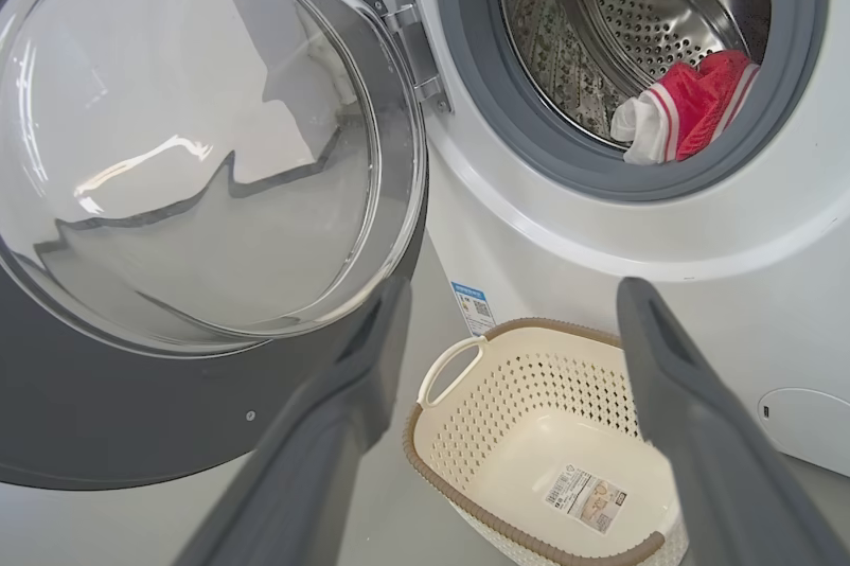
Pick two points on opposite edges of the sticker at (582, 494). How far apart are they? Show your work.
Actual size ≈ 7.0 cm
Edges: (556, 480), (617, 514)
Size in pixels = √((617 - 556)² + (514 - 480)²) = 70 px
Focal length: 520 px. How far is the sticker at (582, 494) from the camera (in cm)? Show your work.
Distance = focal length × actual size / size in pixels = 520 × 7.0 / 70 = 52.0 cm
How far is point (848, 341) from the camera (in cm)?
38.2
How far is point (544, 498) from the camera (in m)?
0.541
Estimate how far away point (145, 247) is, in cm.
32.0
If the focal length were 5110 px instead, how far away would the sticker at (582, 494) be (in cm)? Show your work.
Distance = focal length × actual size / size in pixels = 5110 × 7.0 / 70 = 511.0 cm
